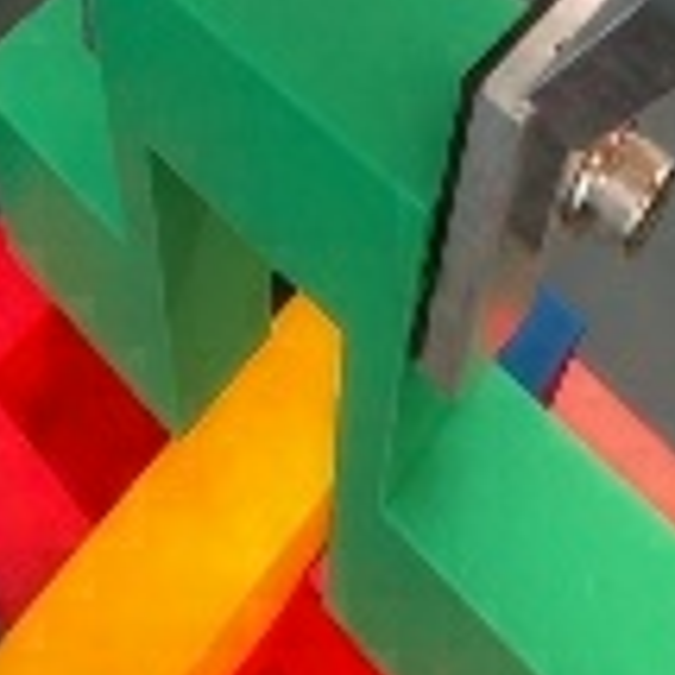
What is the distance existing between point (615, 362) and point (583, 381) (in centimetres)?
7.5

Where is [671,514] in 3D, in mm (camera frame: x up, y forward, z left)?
(-38, 294, -95)

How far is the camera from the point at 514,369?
243 millimetres

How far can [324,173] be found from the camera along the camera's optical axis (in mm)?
131

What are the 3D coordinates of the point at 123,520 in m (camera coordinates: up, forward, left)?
(-0.035, 0.245, 0.054)

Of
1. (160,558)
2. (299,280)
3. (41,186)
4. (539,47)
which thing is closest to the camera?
(539,47)

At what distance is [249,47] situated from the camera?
0.13 m

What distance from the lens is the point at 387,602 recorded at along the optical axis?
18.2 cm

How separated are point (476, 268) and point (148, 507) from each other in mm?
147

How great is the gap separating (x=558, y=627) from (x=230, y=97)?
3.21 inches

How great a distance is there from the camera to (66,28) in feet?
0.71

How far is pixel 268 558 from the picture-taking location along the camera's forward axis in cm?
24.6

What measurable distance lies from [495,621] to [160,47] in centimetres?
8.5

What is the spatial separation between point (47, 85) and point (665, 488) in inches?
7.66

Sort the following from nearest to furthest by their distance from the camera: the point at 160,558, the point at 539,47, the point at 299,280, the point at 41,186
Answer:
1. the point at 539,47
2. the point at 299,280
3. the point at 41,186
4. the point at 160,558

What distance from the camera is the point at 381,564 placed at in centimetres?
17.7

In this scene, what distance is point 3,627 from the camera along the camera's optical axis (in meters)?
0.26

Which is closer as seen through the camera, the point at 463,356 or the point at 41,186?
the point at 463,356

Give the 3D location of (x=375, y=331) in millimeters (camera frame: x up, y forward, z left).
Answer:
(1, 140, -5)

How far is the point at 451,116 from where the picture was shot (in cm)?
12.8

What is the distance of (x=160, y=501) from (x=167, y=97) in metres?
0.12
